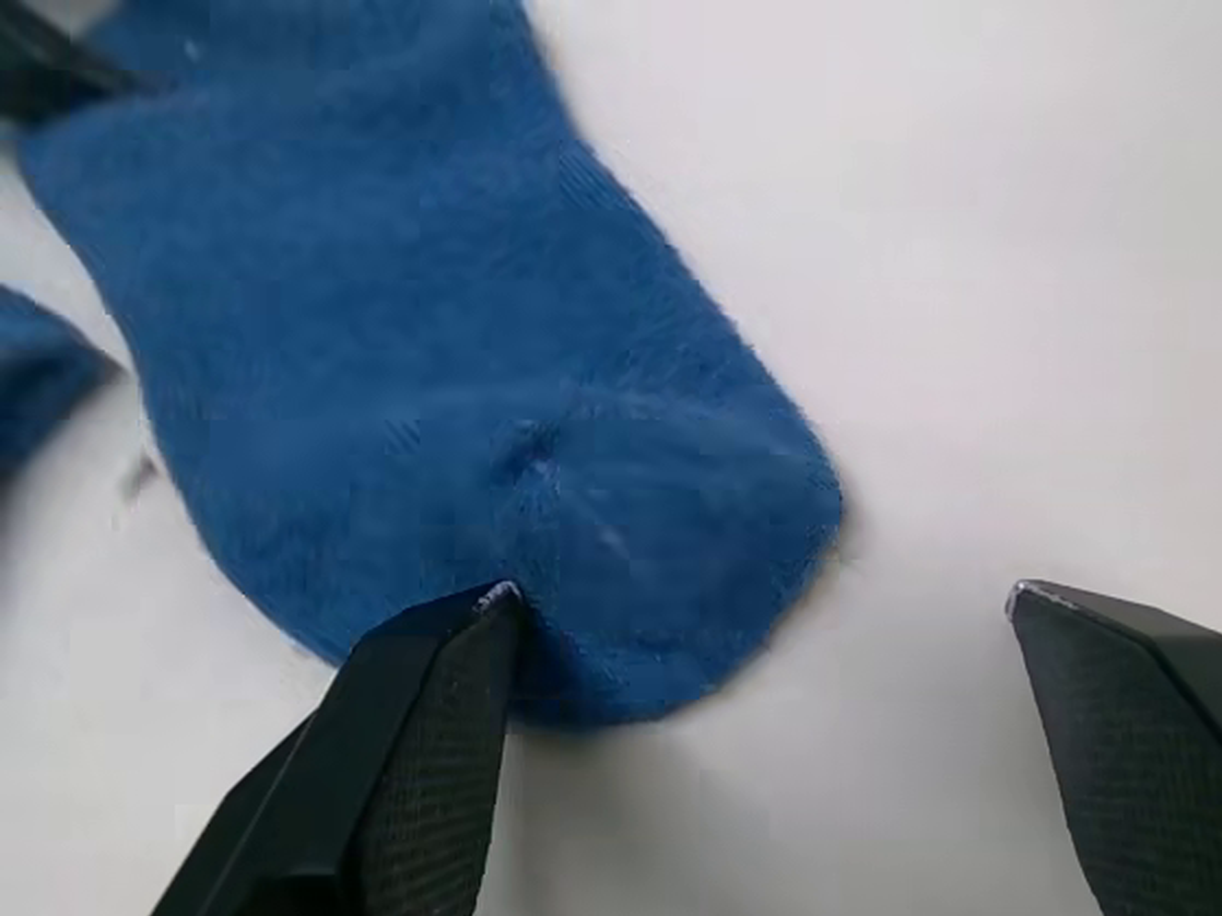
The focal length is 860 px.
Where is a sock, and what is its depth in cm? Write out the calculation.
Pixel: (433, 366)
Opposite edges: (188, 505), (630, 202)
Apparent size = √((630 - 188)² + (505 - 202)²) = 536 px
Real size ≈ 7.4 cm
Distance = focal length × real size / apparent size = 860 × 7.4 / 536 = 11.9 cm
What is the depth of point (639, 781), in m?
0.096
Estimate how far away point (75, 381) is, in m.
0.123
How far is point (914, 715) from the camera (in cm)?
9.7
